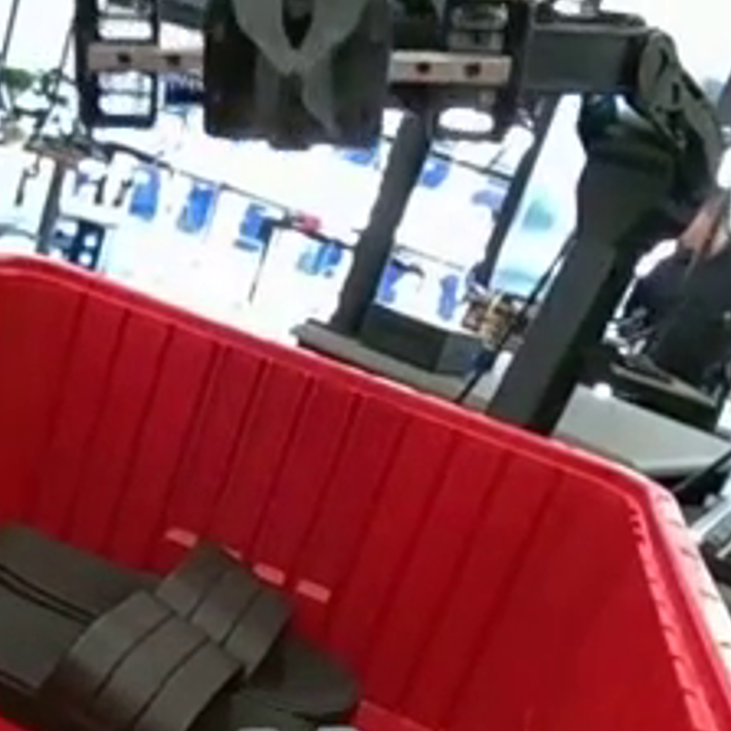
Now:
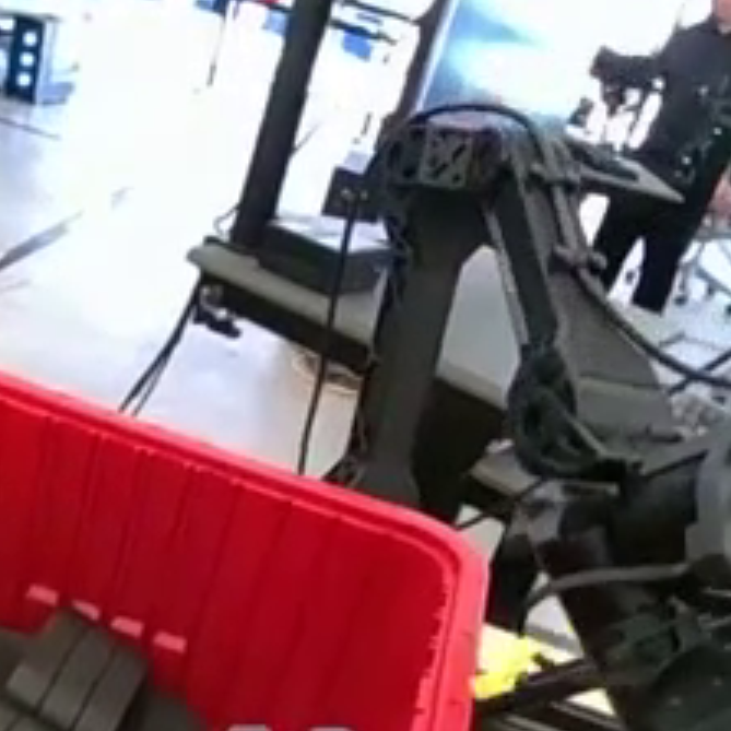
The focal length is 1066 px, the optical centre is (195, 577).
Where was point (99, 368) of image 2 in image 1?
hidden
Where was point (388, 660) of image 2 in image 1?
[553, 604]
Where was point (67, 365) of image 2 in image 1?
hidden
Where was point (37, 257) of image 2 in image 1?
hidden
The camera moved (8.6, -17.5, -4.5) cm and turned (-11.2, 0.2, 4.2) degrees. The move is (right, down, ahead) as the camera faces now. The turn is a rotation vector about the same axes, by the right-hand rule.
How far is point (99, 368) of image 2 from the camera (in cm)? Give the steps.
Same point in image 1: hidden, so can't triangulate
Estimated depth ≈ 348.0 cm
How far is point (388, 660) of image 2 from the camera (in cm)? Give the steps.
Same point in image 1: (553, 604)
Lens distortion: small
Without the rotation = (553, 604) rotated by (11.2, -0.2, -4.2) degrees = (548, 367)
Shift in y = 367 - 660 = -293 px
Pixels from centre = 367 - 577 = -210 px
Depth = (focal length × move down - pixels from centre × move ahead) / shift = (1066 × (-17.5) - (-210) × (-4.5)) / (-293) = (-18655 - 945) / (-293) = -19600 / (-293) = 66.9 cm
